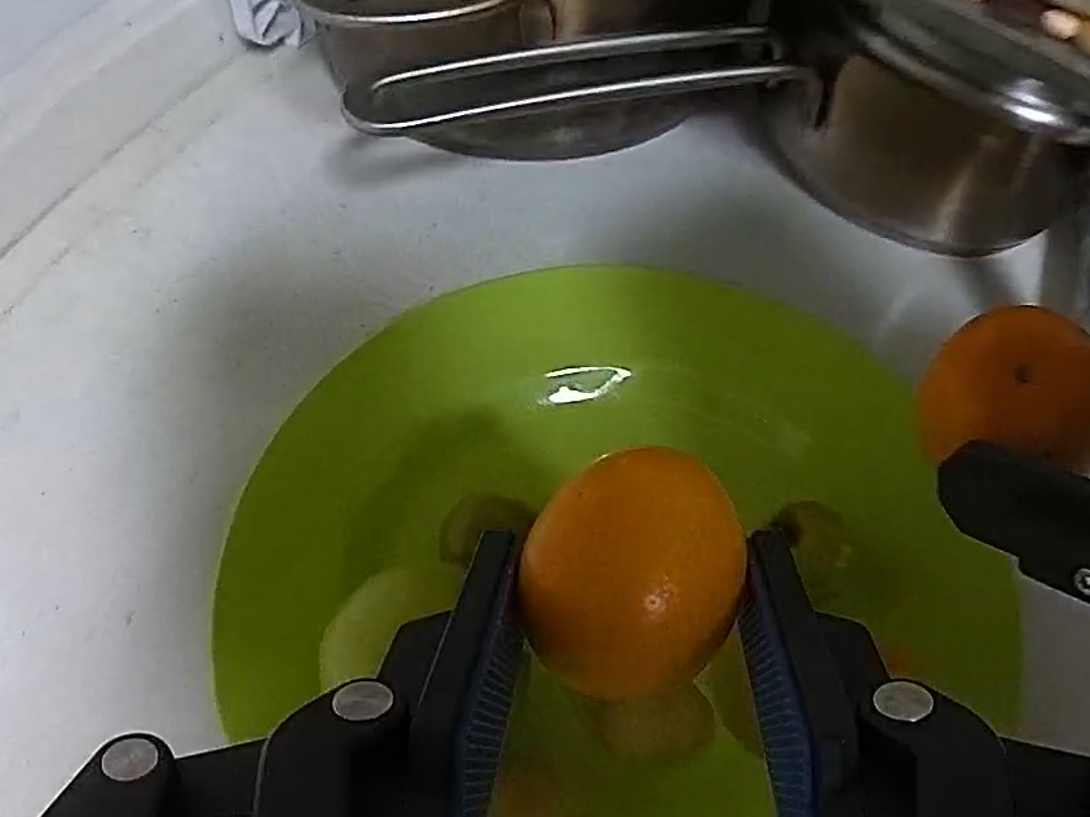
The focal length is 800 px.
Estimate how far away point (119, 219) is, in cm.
27.4
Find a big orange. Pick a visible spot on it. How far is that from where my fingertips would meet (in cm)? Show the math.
Where the fingertips would meet: pixel (629, 556), depth ≈ 13.1 cm
Big orange: pixel (636, 560), depth ≈ 10.0 cm
Forward = object depth - fingertip depth = 10.0 - 13.1 = -3.1 cm
Right of the fingertips ≈ 0.1 cm
Down from the fingertips ≈ -0.8 cm
Total distance = √(forward² + right² + down²) = √((-3.1)² + 0.1² + (-0.8)²) = 3.2 cm
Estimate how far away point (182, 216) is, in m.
0.278
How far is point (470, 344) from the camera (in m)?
0.239
